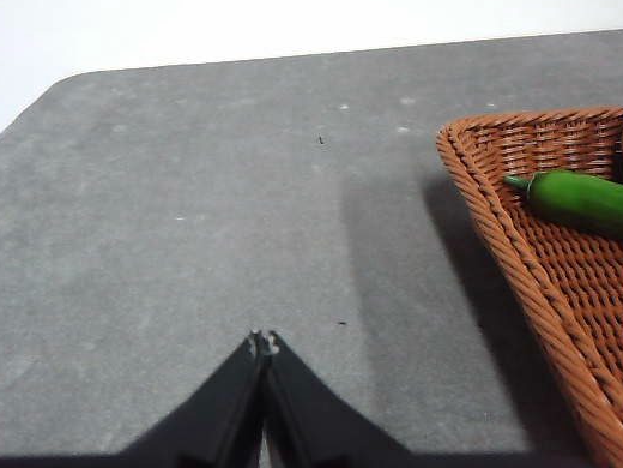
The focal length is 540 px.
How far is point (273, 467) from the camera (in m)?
0.111
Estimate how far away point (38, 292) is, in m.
0.348
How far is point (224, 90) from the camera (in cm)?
64.7
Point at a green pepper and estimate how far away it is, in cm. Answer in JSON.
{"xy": [591, 203], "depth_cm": 31.5}
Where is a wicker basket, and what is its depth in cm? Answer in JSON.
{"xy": [572, 280], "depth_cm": 29.8}
